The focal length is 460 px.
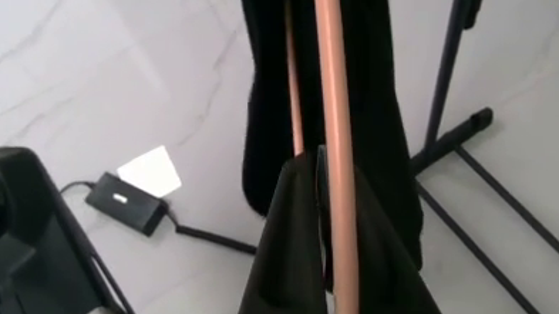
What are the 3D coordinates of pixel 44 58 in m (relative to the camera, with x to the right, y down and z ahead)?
(-0.786, -0.329, 1.538)

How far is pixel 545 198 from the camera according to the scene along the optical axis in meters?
1.055

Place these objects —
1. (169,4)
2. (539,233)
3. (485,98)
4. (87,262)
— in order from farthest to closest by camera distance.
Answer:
(169,4) > (485,98) > (539,233) > (87,262)

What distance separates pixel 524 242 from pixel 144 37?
49.08 inches

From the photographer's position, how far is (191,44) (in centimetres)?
145.8

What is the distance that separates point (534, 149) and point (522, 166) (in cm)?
5.7

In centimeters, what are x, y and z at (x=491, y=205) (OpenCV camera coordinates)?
(49.7, 11.3, 107.0)

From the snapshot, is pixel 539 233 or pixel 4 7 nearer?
pixel 539 233

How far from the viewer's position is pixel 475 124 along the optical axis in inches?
44.69

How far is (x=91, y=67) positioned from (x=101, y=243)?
614mm

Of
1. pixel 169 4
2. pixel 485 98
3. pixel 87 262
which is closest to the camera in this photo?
pixel 87 262

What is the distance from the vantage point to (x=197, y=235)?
1.138 metres

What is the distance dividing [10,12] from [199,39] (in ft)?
2.570

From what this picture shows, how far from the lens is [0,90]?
150.7 cm

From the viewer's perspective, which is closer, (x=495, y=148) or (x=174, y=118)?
(x=495, y=148)

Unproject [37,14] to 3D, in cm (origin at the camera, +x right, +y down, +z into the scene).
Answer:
(-86.7, -51.0, 165.1)

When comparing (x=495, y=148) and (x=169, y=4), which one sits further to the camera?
(x=169, y=4)

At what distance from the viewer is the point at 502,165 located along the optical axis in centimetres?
111.0

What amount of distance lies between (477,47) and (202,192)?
0.850m

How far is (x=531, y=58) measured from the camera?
123.0cm

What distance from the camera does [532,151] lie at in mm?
1113

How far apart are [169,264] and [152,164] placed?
29.8 cm

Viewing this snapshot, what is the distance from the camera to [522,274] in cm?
98.6
